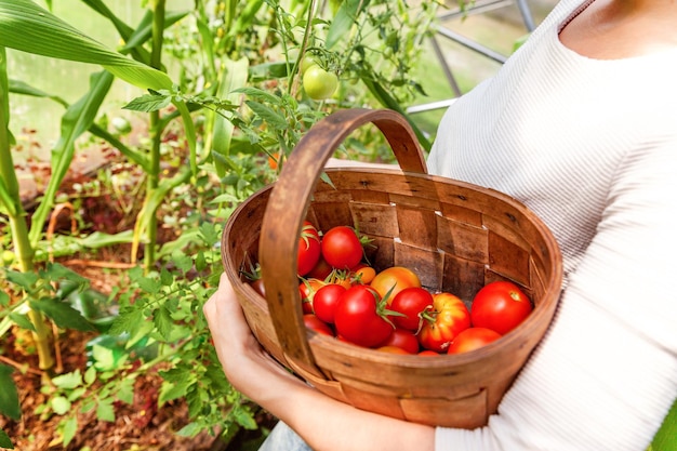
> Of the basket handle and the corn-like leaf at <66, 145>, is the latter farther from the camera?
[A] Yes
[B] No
A
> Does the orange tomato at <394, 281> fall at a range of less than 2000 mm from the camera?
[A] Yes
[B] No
A
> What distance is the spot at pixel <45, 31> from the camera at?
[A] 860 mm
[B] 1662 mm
A
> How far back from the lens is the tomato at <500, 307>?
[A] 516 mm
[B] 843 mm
B
